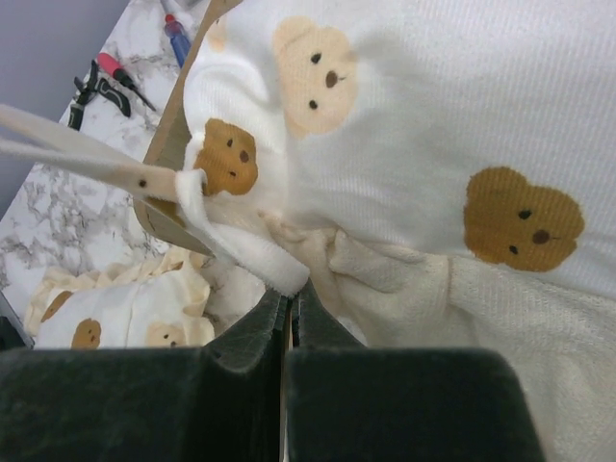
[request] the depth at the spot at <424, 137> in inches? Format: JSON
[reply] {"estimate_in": 4.5}
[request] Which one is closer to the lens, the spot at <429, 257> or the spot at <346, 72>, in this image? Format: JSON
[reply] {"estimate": "spot at <346, 72>"}
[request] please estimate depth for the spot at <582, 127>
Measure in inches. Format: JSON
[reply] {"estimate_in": 3.5}
